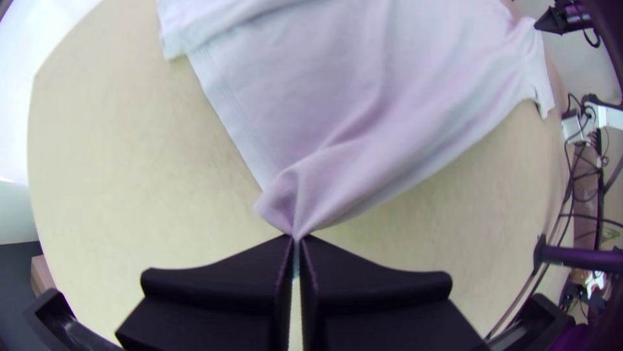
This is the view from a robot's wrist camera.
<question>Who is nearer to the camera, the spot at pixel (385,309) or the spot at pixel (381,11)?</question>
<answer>The spot at pixel (385,309)</answer>
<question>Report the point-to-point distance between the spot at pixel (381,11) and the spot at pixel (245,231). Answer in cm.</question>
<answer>25.1 cm</answer>
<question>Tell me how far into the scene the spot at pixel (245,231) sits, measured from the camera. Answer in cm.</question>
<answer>15.5 cm</answer>
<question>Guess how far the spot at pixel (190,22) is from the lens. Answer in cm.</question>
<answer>16.7 cm</answer>
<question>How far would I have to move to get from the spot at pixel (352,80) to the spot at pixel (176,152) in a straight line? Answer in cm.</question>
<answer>15.4 cm</answer>
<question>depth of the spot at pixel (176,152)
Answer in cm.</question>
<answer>15.8 cm</answer>
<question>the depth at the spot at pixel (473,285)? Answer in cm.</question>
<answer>16.0 cm</answer>
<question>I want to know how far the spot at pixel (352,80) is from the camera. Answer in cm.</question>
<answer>17.0 cm</answer>
